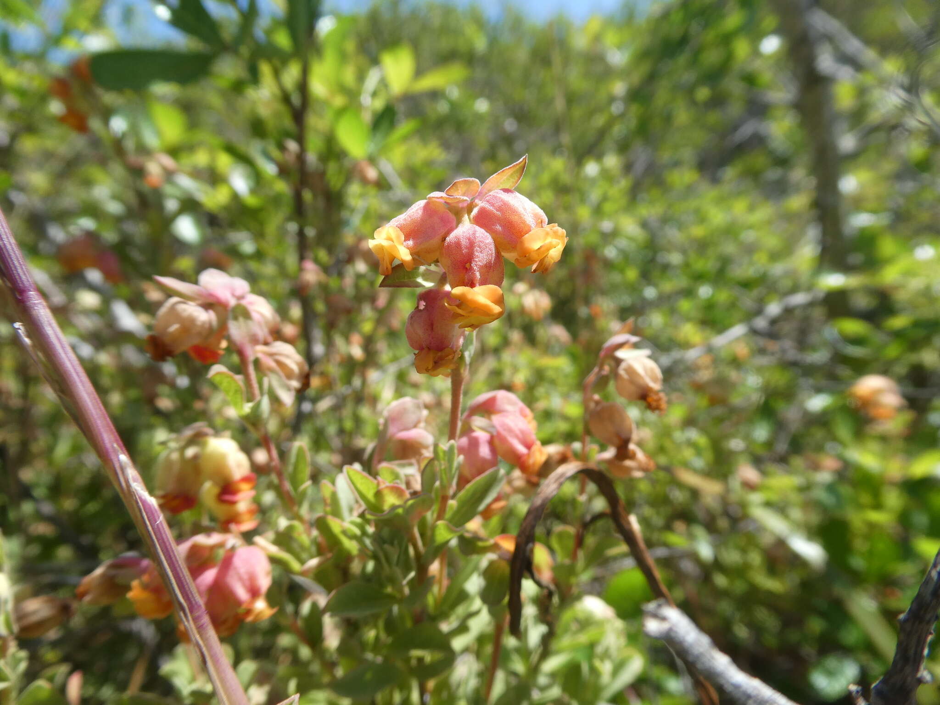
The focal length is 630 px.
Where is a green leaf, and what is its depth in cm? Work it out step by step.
Location: (148, 68)
Endpoints: (91, 70), (211, 63)
Size in pixels = √((211 - 91)² + (70 - 63)²) = 120 px
Real size ≈ 2.8 cm
Distance from the camera = focal length × real size / size in pixels = 630 × 2.8 / 120 = 14.7 cm
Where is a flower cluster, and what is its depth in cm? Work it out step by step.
Location: (464, 259)
Endpoints: (410, 343), (524, 157)
Size in pixels = √((524 - 410)² + (343 - 157)²) = 218 px
Real size ≈ 2.7 cm
Distance from the camera = focal length × real size / size in pixels = 630 × 2.7 / 218 = 7.8 cm
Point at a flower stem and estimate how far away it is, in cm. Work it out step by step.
Location: (266, 435)
Endpoints: (238, 345), (307, 527)
Size in pixels = √((307 - 238)² + (527 - 345)²) = 195 px
Real size ≈ 2.9 cm
Distance from the camera = focal length × real size / size in pixels = 630 × 2.9 / 195 = 9.4 cm
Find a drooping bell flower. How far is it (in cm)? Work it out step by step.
Location: (520, 229)
Endpoints: (481, 198), (557, 260)
Size in pixels = √((557 - 481)² + (260 - 198)²) = 98 px
Real size ≈ 1.3 cm
Distance from the camera = focal length × real size / size in pixels = 630 × 1.3 / 98 = 8.4 cm
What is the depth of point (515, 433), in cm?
9.8
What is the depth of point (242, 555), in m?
0.091
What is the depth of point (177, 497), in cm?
9.7
